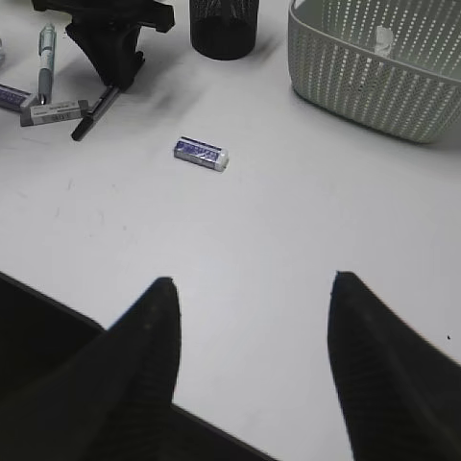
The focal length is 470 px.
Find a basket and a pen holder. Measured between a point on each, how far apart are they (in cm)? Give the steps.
Basket: at (450, 48), depth ≈ 51.9 cm
Pen holder: at (223, 24), depth ≈ 50.7 cm
Offset in the image plane ≈ 24.9 cm
Depth offset = 51.9 - 50.7 = 1.2 cm
Total distance = √(offset in the image plane² + depth offset²) = √(24.9² + 1.2²) = 24.9 cm
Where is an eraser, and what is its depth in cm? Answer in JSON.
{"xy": [73, 109], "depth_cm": 45.1}
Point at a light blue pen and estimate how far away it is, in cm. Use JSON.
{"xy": [47, 34], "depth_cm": 51.5}
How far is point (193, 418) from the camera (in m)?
0.306
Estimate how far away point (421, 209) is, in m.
0.426
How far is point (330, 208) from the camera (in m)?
0.418
